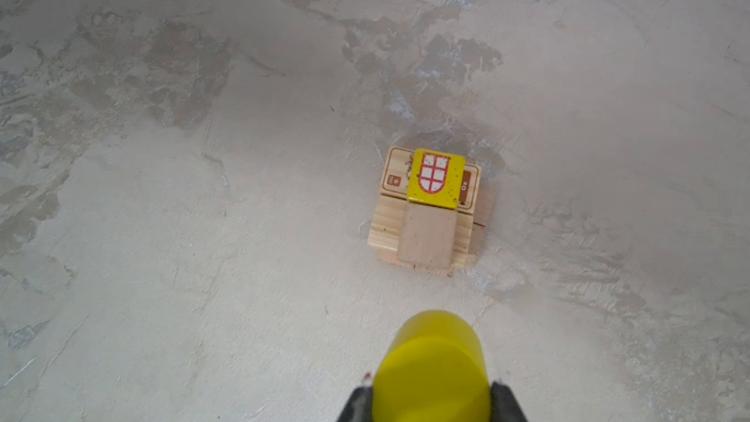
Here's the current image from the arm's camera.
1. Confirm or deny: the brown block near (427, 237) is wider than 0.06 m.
nope
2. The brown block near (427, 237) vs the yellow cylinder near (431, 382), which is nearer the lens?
the yellow cylinder
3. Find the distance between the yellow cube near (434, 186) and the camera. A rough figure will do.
about 0.21 m
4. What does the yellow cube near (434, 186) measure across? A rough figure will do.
about 0.03 m
